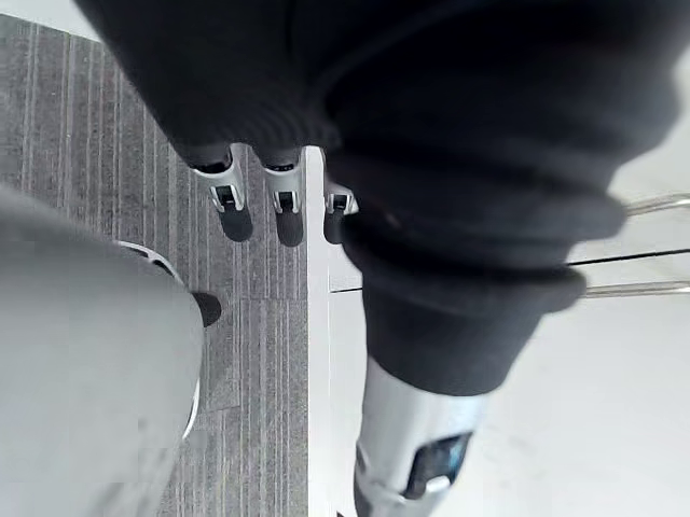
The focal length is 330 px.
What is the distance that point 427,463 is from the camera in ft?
0.245

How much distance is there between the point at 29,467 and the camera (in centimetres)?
7.0

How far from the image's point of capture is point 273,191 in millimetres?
155

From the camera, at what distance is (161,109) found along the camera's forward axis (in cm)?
7.6

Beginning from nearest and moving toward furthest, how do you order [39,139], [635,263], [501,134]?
[501,134], [635,263], [39,139]

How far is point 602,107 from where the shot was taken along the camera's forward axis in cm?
4.6

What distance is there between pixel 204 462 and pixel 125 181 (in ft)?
1.724

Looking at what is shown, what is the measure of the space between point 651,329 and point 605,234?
30.0 centimetres

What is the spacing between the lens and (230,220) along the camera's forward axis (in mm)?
173

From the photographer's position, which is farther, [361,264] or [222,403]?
[222,403]

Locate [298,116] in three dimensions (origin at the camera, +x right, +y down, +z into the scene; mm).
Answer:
(-11, -31, 66)

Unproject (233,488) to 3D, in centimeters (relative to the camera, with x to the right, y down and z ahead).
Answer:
(-23.4, 42.6, 63.5)

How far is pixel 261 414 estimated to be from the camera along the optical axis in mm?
663

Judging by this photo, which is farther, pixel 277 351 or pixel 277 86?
pixel 277 351

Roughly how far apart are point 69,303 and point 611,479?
444 mm

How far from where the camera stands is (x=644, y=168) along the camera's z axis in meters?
0.286

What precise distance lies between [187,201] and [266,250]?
169 millimetres

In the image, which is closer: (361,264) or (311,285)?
(361,264)

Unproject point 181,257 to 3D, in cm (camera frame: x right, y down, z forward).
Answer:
(-31.5, -2.0, 59.6)

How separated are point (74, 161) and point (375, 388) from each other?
2.198 ft

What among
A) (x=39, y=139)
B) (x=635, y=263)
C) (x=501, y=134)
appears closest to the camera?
(x=501, y=134)

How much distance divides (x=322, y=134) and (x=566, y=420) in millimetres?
414

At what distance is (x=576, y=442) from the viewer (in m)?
0.342
